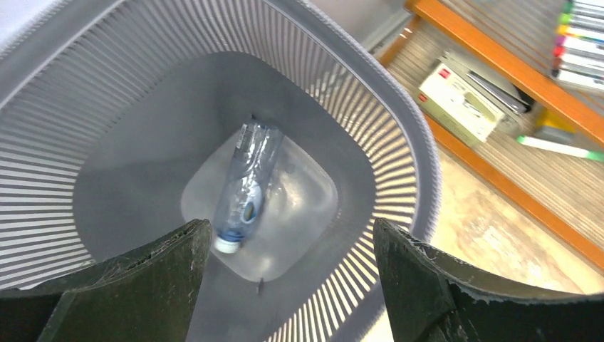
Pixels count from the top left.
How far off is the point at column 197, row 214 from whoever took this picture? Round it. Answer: 18 inches
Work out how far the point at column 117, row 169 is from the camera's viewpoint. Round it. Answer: 12 inches
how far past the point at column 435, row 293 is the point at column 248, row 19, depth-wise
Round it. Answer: 6 inches
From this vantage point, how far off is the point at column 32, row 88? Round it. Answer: 7 inches
